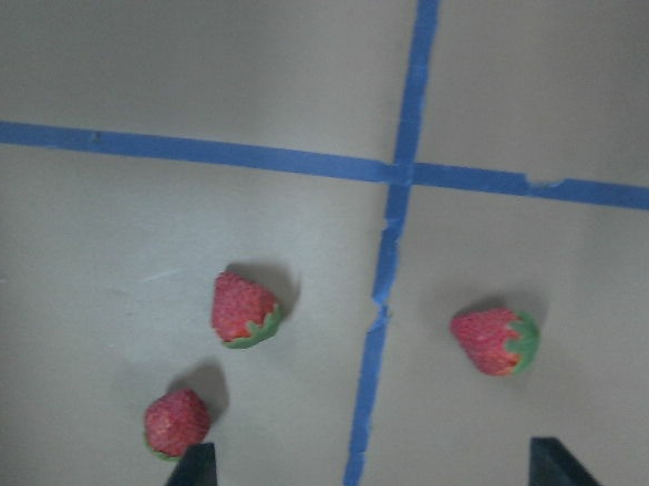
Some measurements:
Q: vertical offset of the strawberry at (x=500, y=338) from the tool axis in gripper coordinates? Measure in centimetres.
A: 2.1 cm up
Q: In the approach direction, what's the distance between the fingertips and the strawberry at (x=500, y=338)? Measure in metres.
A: 0.062 m
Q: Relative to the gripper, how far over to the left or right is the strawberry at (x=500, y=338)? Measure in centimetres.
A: 5.9 cm to the right
